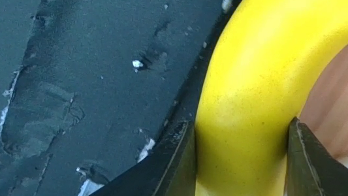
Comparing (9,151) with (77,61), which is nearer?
(77,61)

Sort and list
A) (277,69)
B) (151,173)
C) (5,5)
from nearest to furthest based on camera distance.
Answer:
1. (151,173)
2. (277,69)
3. (5,5)

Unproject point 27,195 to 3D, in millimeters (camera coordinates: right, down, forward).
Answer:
(-68, 46, 215)

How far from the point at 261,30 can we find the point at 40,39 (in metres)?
0.090

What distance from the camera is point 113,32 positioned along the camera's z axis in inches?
6.44

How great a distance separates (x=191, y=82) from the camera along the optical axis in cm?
16.9

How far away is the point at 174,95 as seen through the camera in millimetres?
173

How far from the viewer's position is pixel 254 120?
0.131 metres

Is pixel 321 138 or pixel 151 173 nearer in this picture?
pixel 151 173

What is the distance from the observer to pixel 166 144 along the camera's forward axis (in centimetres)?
12.3

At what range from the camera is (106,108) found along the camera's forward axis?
182 millimetres

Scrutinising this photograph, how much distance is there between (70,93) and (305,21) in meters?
0.104

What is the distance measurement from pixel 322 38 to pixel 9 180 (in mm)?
161

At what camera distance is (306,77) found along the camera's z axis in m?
0.126

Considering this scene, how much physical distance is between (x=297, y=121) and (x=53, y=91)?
101 mm

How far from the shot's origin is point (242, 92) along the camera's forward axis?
0.128 meters

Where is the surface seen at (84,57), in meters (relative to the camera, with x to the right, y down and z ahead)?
(-0.034, -0.016, 0.171)
